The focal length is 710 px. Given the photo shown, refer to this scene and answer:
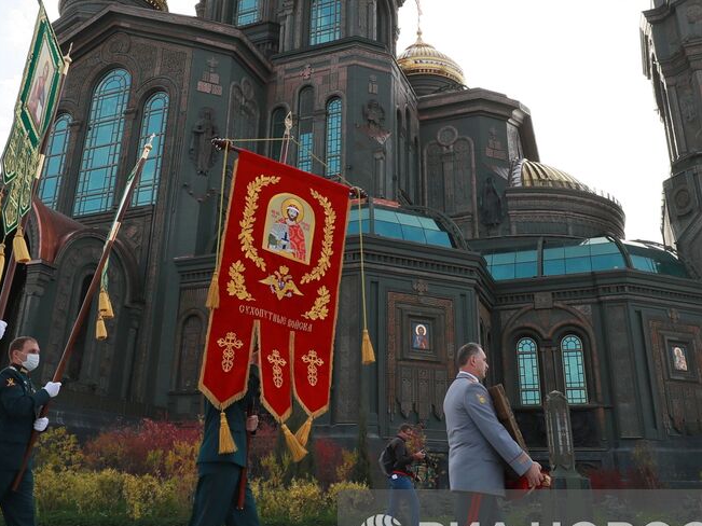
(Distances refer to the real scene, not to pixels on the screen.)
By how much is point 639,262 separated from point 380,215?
9817mm

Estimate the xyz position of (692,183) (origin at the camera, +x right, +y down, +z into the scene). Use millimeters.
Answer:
(13365, -3133, 27938)

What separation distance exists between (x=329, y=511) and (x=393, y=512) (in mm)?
2926

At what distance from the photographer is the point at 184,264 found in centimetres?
2410

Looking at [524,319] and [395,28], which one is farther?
[395,28]

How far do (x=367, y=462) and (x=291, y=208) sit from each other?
34.4 feet

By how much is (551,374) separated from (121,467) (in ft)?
48.7

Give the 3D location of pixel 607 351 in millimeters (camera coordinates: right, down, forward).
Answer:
(8668, 2980, 24400)

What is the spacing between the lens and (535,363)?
83.4 ft

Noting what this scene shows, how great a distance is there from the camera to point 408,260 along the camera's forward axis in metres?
22.6

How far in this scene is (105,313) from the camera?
8.19m

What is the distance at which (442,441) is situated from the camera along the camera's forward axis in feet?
68.1

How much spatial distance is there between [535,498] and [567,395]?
1089 centimetres

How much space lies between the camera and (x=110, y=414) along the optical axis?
20.0 metres

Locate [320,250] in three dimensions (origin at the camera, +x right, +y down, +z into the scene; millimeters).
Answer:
(-326, -139, 7549)

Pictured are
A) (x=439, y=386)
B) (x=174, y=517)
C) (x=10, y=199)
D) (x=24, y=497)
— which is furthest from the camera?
(x=439, y=386)

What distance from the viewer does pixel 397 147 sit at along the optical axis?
30.9 meters

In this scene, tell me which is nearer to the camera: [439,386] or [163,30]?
[439,386]

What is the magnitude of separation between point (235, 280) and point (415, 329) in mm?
15800

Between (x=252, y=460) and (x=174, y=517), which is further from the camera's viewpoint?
(x=252, y=460)

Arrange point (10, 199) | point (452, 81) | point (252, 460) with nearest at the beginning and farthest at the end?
point (10, 199) → point (252, 460) → point (452, 81)

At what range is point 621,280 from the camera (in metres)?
24.8

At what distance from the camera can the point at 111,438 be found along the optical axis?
1755 centimetres
